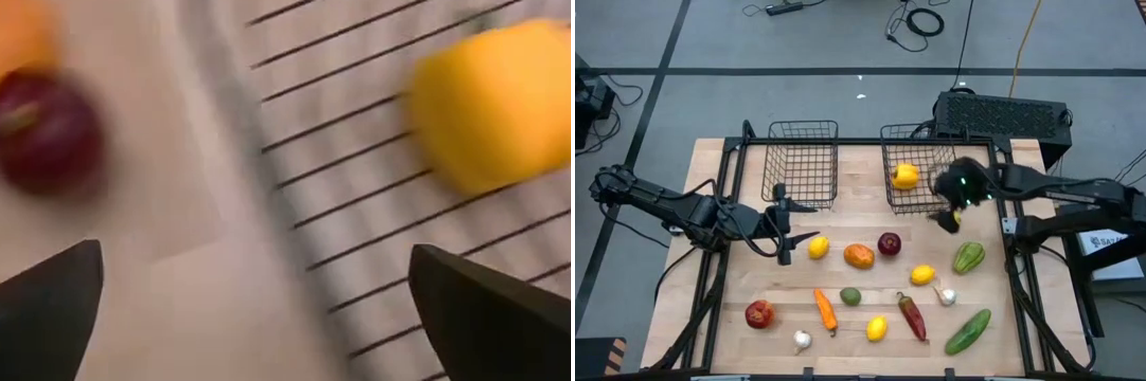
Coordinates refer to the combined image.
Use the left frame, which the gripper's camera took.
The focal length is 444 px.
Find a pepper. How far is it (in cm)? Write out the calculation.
Position in the image: (505, 101)
Opposite edges: (480, 32), (533, 177)
Size in the image = sqrt((533 - 480)**2 + (177 - 32)**2) = 154 px
Physical size ~ 7.4 cm
Depth = focal length * physical size / size in the image = 444 * 7.4 / 154 = 21.3 cm
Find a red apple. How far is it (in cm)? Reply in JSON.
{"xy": [41, 134], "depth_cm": 20.7}
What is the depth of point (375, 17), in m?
0.294
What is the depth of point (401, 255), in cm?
24.9
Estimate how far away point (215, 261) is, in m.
0.260
